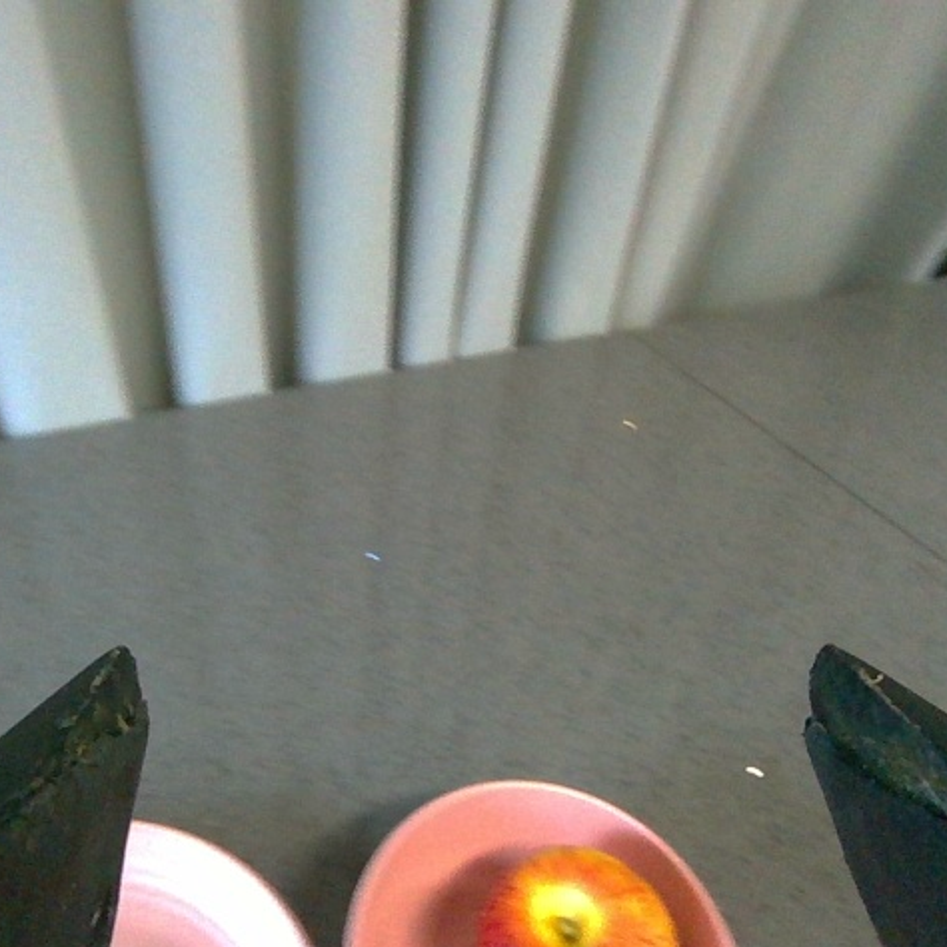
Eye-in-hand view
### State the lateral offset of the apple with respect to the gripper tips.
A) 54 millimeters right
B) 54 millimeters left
A

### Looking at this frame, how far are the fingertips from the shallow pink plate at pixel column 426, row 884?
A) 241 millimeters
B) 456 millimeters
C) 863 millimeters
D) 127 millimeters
A

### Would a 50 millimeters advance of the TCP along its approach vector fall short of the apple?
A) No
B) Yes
B

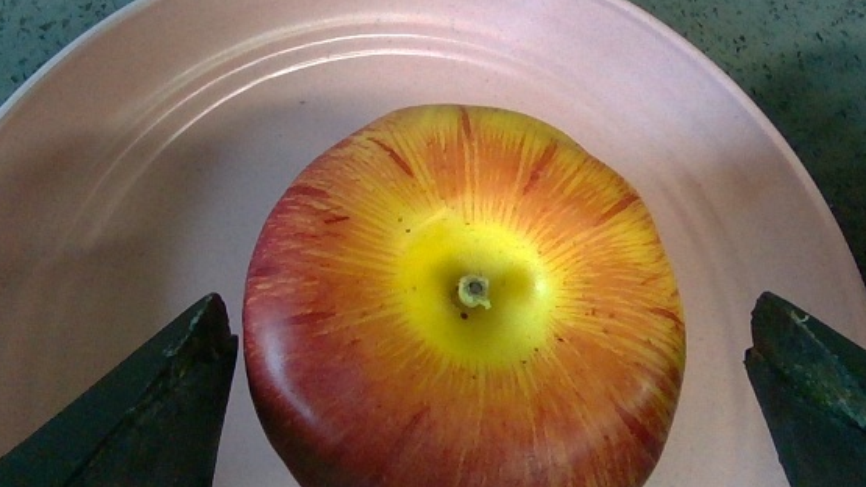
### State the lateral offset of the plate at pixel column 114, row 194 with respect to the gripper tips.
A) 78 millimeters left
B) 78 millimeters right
A

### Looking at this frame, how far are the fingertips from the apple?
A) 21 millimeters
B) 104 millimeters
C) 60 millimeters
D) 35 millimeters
A

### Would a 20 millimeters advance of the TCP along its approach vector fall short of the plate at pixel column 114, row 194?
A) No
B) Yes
B

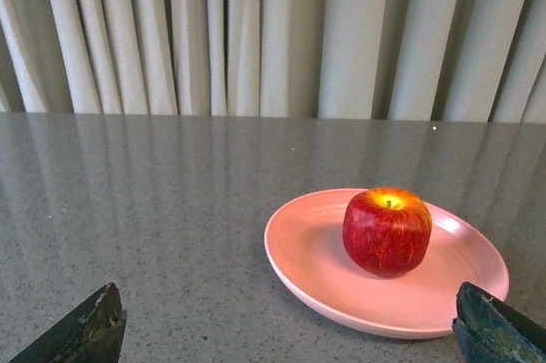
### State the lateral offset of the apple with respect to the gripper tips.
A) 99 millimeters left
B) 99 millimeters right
B

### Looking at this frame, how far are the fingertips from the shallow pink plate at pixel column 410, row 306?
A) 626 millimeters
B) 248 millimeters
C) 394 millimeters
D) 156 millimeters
B

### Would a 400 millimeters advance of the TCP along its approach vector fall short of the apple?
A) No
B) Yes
A

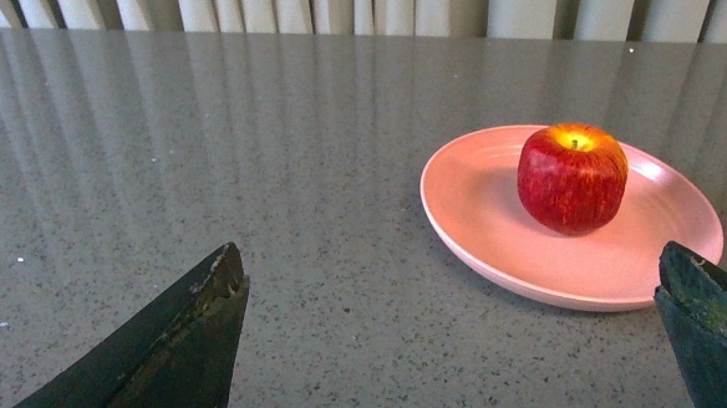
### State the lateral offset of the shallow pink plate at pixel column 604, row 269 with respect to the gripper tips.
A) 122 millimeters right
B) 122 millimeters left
A

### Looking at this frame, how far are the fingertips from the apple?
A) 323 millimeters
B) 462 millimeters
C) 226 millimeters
C

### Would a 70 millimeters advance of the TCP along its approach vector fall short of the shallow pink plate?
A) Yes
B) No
A

